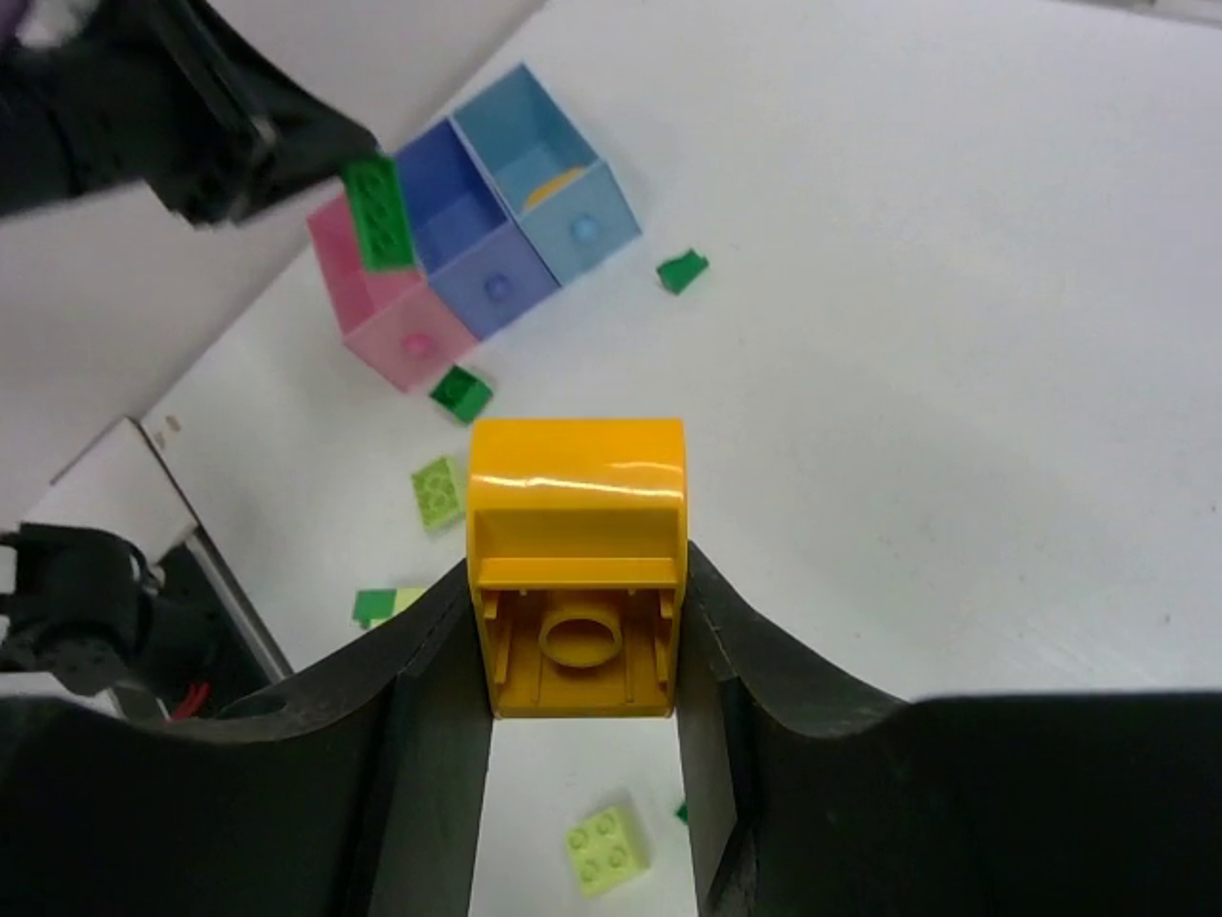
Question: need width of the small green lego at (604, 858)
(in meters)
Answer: 0.032 meters

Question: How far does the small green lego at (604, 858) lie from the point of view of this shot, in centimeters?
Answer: Roughly 36.8 centimeters.

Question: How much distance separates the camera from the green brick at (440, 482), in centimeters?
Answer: It's 50.9 centimeters away.

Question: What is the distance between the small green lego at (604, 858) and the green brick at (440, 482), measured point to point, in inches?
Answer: 10.1 inches or so.

